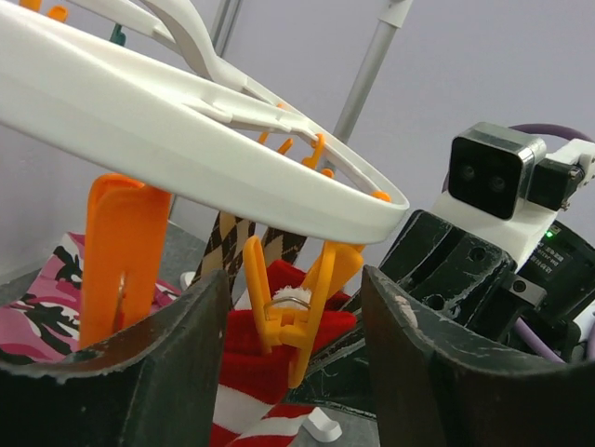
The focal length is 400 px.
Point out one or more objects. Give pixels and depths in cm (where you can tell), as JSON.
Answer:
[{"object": "orange plastic clothespin", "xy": [293, 321]}, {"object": "brown-and-black argyle sock", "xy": [226, 237]}, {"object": "large round white plastic hanger", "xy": [131, 122]}, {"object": "red-and-white striped sock", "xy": [257, 382], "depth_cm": 16.1}, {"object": "pink camouflage cloth", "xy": [29, 318], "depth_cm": 48.2}]

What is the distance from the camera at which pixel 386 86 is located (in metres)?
0.72

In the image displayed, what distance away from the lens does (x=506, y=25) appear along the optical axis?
0.64 m

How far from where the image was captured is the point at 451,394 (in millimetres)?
62

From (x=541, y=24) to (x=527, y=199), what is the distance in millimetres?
568

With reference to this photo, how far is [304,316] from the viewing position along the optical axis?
147 millimetres

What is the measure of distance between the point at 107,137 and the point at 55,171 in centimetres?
61.3

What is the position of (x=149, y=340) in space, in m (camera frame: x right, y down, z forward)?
(-0.030, 0.024, 0.082)

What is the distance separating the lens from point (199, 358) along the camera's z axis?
10.4 centimetres

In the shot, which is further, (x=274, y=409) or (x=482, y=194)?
(x=482, y=194)

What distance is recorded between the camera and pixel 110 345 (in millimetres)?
79

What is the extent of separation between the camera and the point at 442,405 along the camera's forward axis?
0.218 feet

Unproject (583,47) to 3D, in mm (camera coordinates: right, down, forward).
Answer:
(439, -269, 610)

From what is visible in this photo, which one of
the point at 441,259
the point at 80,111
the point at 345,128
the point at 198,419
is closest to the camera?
the point at 80,111

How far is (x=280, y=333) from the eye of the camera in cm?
14.6

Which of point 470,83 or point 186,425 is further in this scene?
point 470,83

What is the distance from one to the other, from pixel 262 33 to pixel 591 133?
1.949ft

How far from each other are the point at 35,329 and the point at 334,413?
1.409 feet
